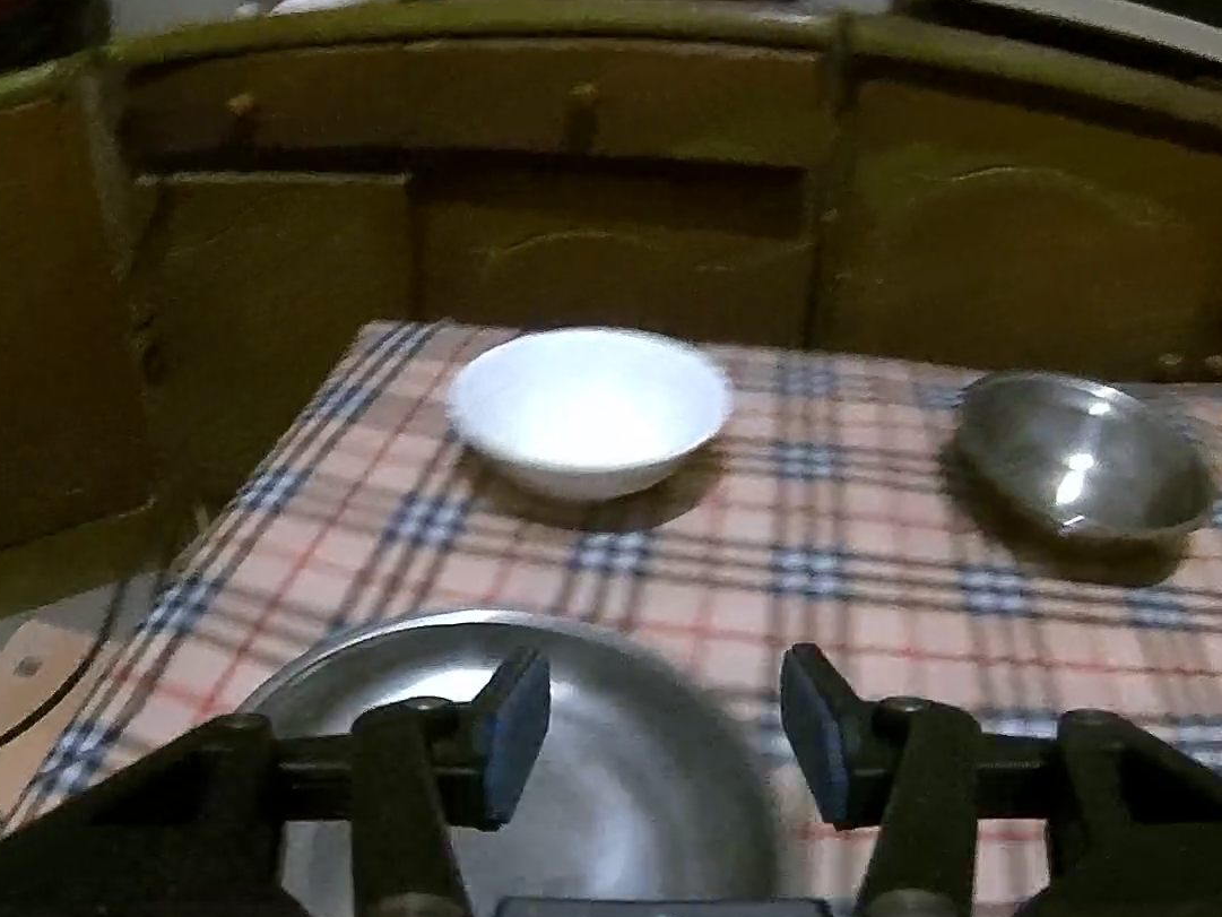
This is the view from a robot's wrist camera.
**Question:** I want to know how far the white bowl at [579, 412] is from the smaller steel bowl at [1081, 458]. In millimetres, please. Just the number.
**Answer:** 319

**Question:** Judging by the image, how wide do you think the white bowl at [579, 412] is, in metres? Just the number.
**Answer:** 0.147

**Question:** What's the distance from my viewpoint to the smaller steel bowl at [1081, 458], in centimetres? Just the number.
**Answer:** 49.5

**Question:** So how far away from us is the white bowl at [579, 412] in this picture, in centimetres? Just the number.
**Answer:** 49.9

